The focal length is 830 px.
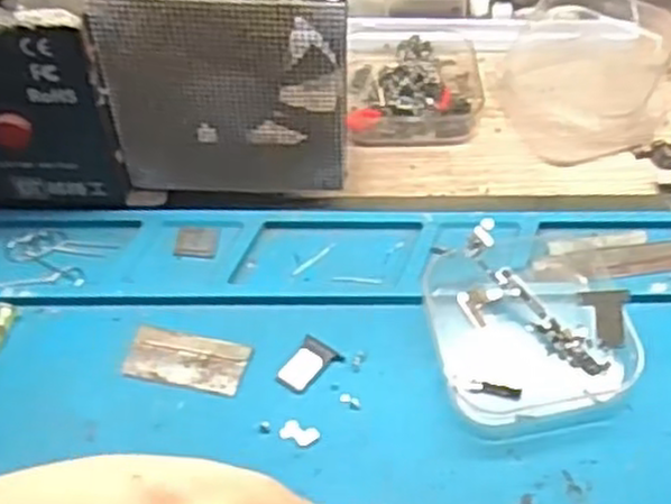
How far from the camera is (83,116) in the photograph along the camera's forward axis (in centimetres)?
28.6

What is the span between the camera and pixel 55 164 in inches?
11.80

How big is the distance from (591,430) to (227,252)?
0.460 feet

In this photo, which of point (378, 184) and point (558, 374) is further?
point (378, 184)

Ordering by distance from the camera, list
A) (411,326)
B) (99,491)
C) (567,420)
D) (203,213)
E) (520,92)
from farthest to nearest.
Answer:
(520,92), (203,213), (411,326), (567,420), (99,491)

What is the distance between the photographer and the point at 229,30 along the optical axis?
267mm

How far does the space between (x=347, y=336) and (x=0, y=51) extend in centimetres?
13.9

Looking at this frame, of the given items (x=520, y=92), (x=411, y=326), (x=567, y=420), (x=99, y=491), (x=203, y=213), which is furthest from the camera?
(x=520, y=92)

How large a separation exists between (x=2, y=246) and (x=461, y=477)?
183 mm

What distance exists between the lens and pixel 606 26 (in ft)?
1.215

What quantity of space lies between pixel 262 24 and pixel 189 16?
0.87 inches

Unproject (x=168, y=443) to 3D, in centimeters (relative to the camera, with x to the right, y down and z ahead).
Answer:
(-5.0, 5.8, 25.6)

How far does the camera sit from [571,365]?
0.875ft

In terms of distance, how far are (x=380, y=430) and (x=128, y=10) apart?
0.495ft

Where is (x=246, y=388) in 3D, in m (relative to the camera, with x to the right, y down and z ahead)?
(-0.028, 0.044, 0.268)

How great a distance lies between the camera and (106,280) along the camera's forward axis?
0.986 ft

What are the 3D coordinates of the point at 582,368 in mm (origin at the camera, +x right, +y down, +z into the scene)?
(81, 38, 265)

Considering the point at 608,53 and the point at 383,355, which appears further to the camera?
the point at 608,53

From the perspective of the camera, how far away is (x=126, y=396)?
26.8 cm

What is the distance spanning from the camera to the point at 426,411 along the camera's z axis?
0.260 metres

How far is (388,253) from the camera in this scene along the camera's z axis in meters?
0.304

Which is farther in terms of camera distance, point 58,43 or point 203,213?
point 203,213
